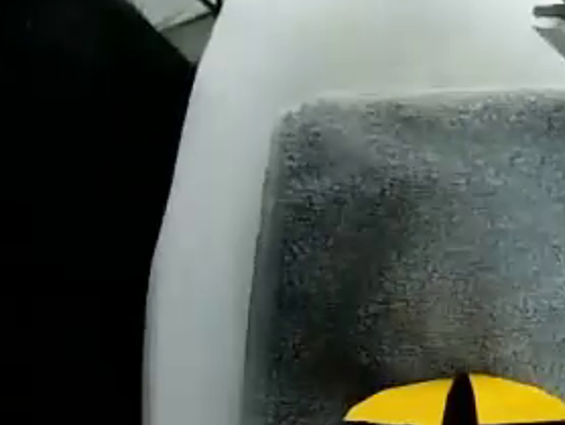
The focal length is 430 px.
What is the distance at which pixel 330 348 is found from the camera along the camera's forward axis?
0.138 metres

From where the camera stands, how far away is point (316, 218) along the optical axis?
15.6 centimetres

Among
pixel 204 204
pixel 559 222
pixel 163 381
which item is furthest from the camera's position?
pixel 204 204

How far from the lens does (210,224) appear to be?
0.181 metres

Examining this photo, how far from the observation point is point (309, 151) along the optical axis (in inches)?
6.61

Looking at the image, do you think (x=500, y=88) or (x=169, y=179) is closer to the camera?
(x=500, y=88)

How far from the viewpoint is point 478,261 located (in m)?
0.123

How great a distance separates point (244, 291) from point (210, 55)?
134 mm

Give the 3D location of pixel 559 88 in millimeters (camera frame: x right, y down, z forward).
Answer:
(101, -47, 131)

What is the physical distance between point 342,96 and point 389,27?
0.043m

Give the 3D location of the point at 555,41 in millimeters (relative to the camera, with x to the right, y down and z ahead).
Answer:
(61, -41, 79)

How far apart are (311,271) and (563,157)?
96 mm

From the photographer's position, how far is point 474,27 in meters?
0.159

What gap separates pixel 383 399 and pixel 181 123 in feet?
0.547

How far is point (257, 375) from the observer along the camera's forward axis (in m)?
0.147

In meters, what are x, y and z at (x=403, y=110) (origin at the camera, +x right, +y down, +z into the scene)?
(0.045, -0.039, 0.155)

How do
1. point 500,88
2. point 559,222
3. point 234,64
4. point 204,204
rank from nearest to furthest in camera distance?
point 559,222, point 500,88, point 204,204, point 234,64

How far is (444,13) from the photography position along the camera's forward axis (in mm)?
170

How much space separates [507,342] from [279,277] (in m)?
0.081

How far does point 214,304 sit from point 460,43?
146 mm

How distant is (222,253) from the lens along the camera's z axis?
17.3 centimetres

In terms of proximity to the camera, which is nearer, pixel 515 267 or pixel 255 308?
pixel 515 267
